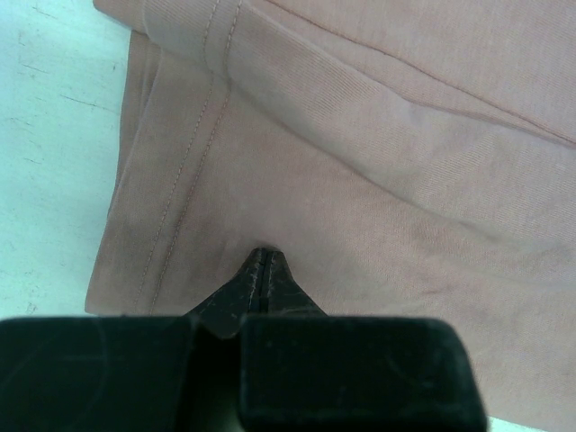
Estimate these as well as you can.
camera range to pixel (133, 223):
14.3 centimeters
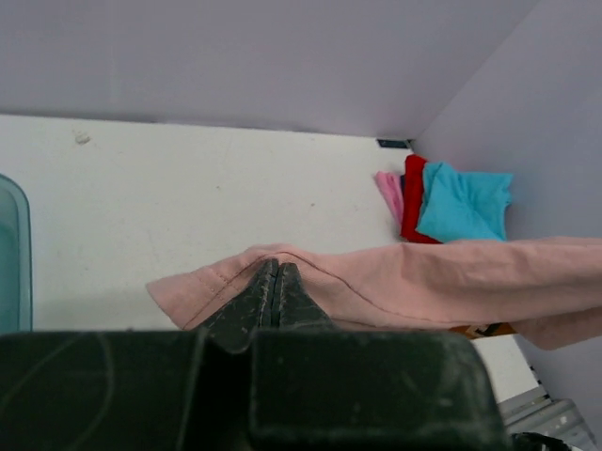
camera range to pixel (568, 432):
74.2 centimeters
